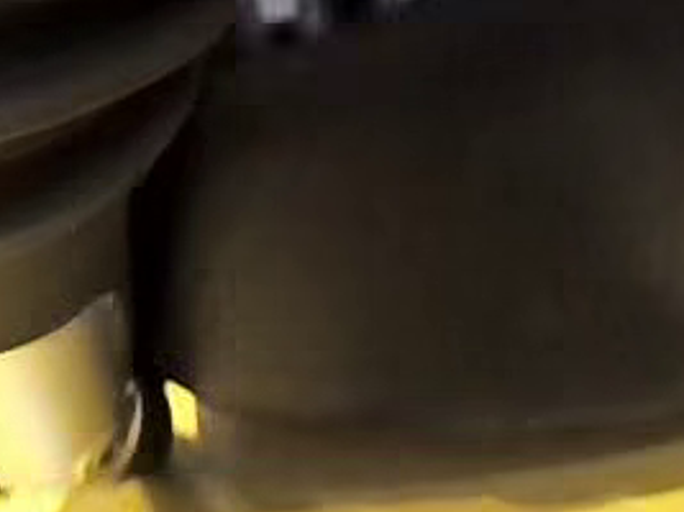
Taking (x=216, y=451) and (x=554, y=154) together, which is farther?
(x=216, y=451)

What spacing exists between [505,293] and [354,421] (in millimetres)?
22

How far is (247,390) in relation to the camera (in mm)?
81

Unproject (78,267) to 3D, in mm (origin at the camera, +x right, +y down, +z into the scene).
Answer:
(-22, 1, 67)

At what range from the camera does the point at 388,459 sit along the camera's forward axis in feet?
0.293

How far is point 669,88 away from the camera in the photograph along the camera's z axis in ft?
0.215

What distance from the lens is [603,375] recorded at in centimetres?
8.0

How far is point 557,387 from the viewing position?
8.0cm

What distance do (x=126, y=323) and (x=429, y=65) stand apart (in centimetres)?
3.8

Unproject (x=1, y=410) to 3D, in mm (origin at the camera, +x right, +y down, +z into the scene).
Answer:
(-30, 14, 73)

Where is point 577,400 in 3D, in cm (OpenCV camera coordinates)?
(2.4, 1.5, 8.1)

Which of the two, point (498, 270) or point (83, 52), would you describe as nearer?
point (83, 52)

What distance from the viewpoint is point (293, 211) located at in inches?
2.79

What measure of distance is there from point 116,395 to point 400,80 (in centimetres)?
4.2

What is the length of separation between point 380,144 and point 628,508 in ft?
0.173

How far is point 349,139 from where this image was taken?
0.221 ft

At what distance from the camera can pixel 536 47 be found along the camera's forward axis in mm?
65

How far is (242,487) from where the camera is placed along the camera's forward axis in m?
0.091

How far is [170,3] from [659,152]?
4.3cm
